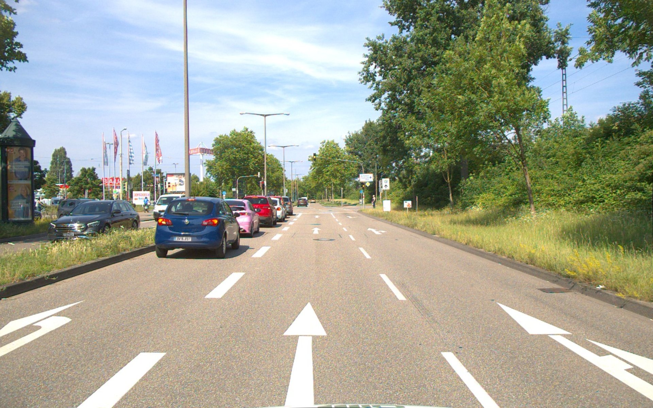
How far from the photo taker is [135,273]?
10.8 metres

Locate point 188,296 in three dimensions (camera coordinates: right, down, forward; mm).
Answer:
(-2188, 1402, 8395)

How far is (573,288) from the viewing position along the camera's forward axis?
9.53 meters

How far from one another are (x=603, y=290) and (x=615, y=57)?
12.5 ft

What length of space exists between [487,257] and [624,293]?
6.62 m

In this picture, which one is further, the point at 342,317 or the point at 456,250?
the point at 456,250

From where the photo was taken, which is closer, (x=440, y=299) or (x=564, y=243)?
(x=440, y=299)

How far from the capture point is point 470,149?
70.9 ft

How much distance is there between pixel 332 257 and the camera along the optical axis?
47.1 feet

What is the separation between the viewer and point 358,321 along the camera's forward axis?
6.89 meters

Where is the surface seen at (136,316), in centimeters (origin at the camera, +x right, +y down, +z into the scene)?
(-248, 140, 697)

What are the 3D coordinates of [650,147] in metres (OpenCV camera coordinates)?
(11.31, -1.80, 19.46)

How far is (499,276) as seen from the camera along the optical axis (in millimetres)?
10943

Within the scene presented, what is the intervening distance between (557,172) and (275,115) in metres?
35.9

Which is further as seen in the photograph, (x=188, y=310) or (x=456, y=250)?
(x=456, y=250)

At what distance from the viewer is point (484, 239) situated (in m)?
15.8

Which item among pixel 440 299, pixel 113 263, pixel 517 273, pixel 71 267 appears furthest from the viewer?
pixel 113 263

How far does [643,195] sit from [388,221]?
691 inches

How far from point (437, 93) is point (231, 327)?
56.6ft

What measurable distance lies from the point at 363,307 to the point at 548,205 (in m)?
20.7

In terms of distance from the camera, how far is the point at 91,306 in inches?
298

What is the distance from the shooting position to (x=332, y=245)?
59.3ft

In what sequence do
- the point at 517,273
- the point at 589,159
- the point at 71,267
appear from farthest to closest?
the point at 589,159, the point at 517,273, the point at 71,267
